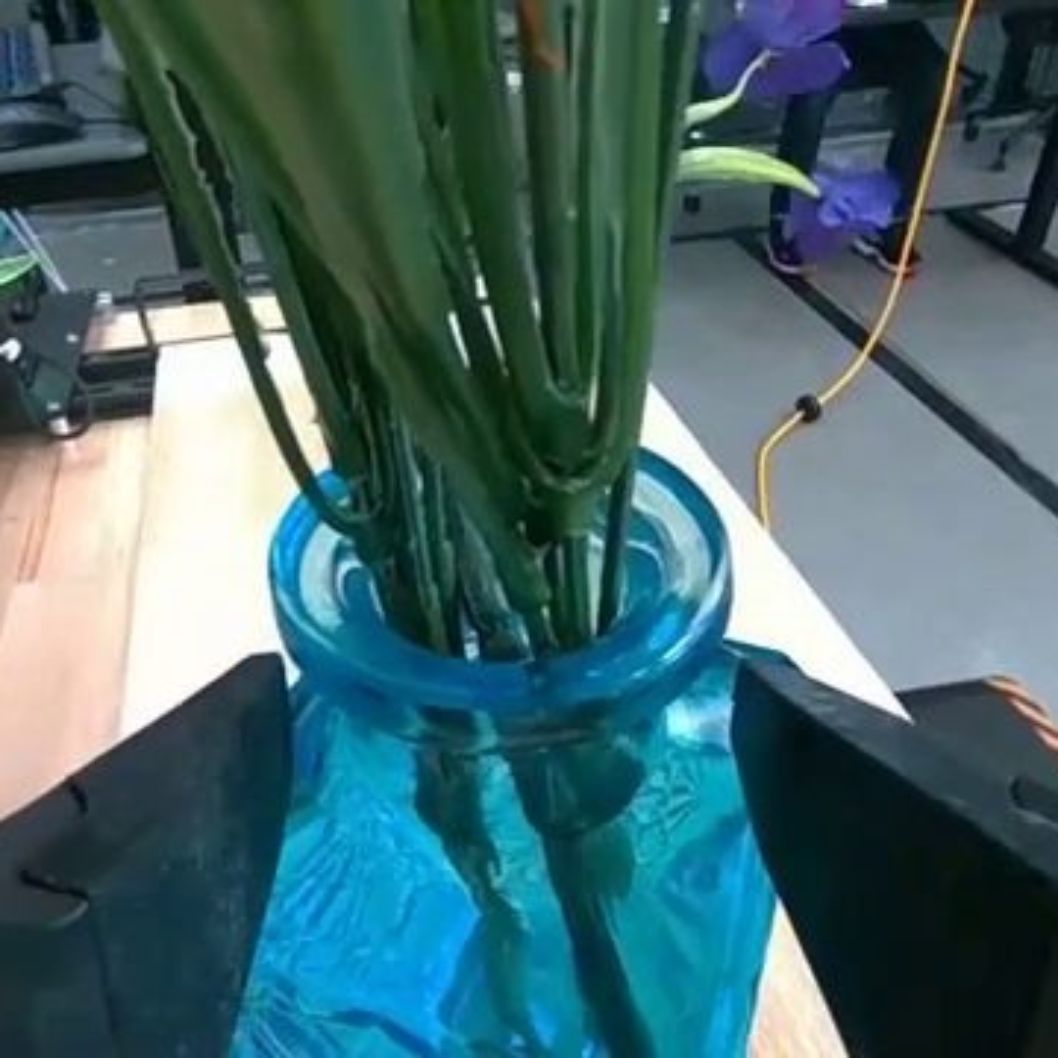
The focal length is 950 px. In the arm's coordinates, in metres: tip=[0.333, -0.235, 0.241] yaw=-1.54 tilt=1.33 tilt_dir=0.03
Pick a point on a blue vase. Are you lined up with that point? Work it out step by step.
Blue vase: pixel (524, 906)
Going straight down, the gripper lands at: (528, 691)
Error right in the image ~ -0.001 m
Error up in the image ~ -0.017 m
Image right, in the arm's axes = (cos(yaw), sin(yaw)) = (cos(-1.54), sin(-1.54)) = (0.031, -1.000)
Image up, in the arm's axes = (-sin(yaw), cos(yaw)) = (1.000, 0.031)
Move = error right * image right + error up * image up = -0.001 * (0.031, -1.000) + (-0.017) * (1.000, 0.031) = (-0.017, 0.000) m
Target = tip + move = (0.333, -0.235) + (-0.017, 0.000) = (0.316, -0.235) m
Length of the move = sqrt((-0.017)**2 + 0.000**2) = 0.017 m
Lined up (within 0.02 m)? 0.017 < 0.02, so yes
